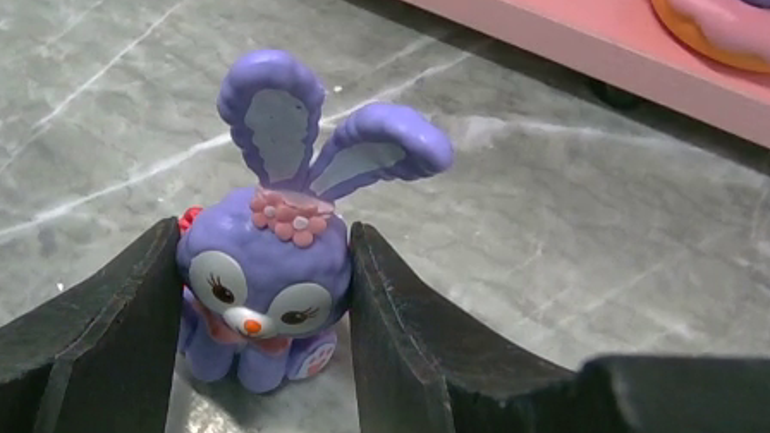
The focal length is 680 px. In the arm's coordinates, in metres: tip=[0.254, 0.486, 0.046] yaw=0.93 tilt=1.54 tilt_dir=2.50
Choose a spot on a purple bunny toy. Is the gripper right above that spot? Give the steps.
Purple bunny toy: pixel (262, 255)
Where the gripper would land: (263, 240)
Offset right in the picture ≈ 0.000 m
Offset up in the picture ≈ -0.015 m
Picture right, in the arm's axes = (cos(yaw), sin(yaw)) = (cos(0.93), sin(0.93)) = (0.598, 0.802)
Picture up, in the arm's axes = (-sin(yaw), cos(yaw)) = (-0.802, 0.598)
Move = offset right · picture right + offset up · picture up = 0.000 · (0.598, 0.802) + (-0.015) · (-0.802, 0.598) = (0.012, -0.009) m
Target = tip + move = (0.254, 0.486) + (0.012, -0.009) = (0.266, 0.477) m
Distance to move = √(0.012² + (-0.009)²) = 0.015 m
Lined up (within 0.02 m)? 0.015 < 0.02, so yes
